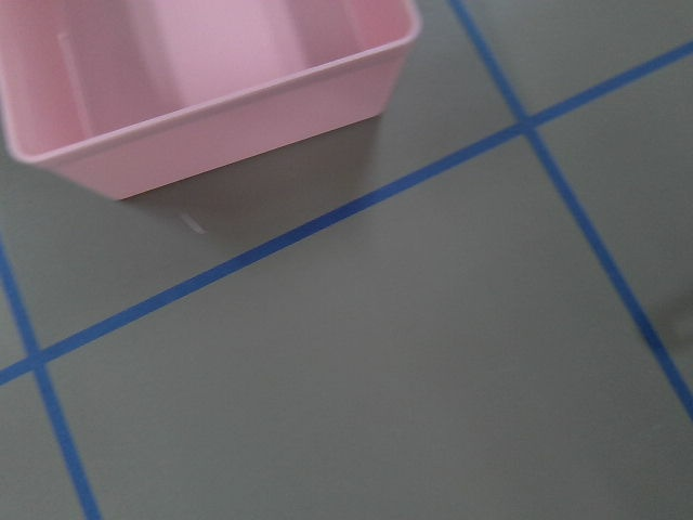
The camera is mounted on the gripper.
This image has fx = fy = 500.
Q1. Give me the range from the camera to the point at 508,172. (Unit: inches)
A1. 15.1 inches

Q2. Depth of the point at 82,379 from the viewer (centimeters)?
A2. 35.2 centimeters

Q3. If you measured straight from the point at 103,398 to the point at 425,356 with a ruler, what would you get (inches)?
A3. 8.9 inches

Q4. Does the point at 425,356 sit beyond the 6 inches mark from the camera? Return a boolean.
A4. True

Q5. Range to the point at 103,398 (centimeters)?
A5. 35.0 centimeters

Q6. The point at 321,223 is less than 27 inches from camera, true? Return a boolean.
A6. True

